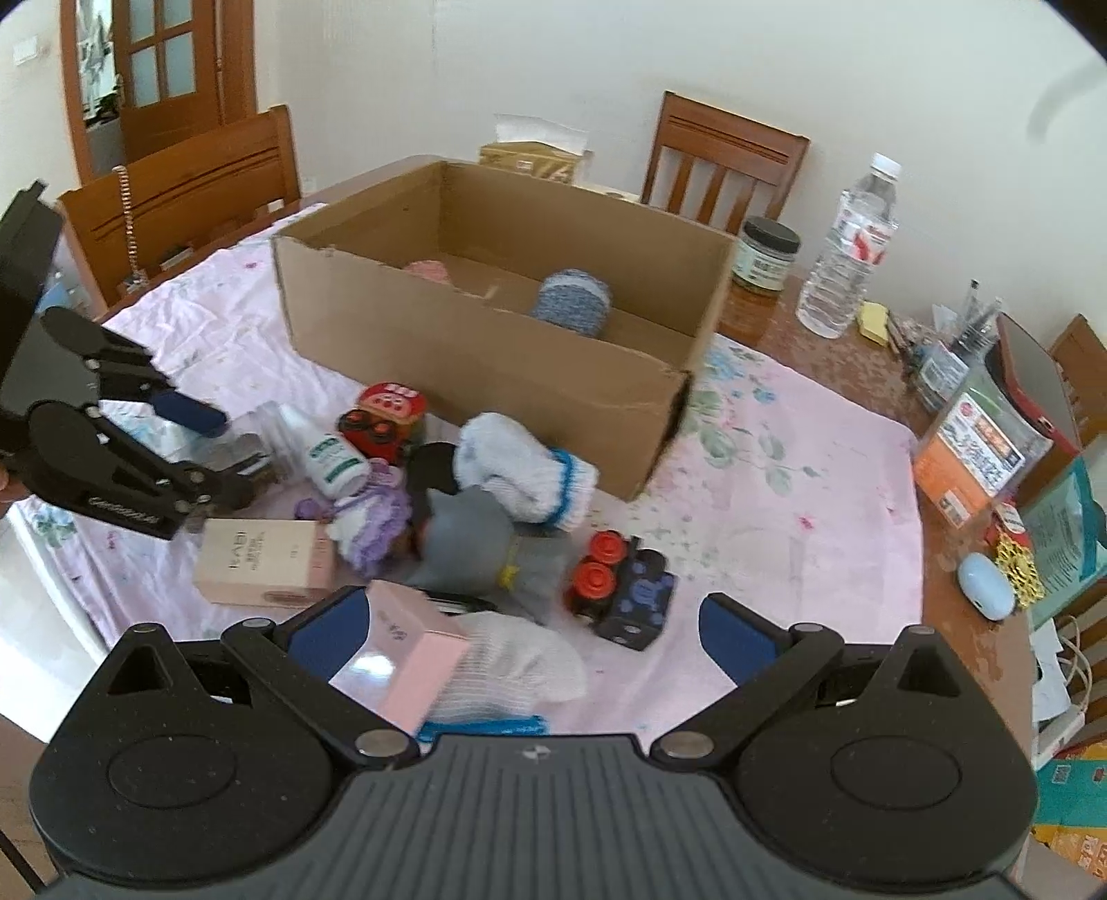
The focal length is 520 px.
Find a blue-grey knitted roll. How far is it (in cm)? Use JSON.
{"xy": [574, 301], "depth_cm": 39.2}
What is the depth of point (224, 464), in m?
0.243
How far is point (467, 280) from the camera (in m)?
0.463
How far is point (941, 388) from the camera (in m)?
0.413
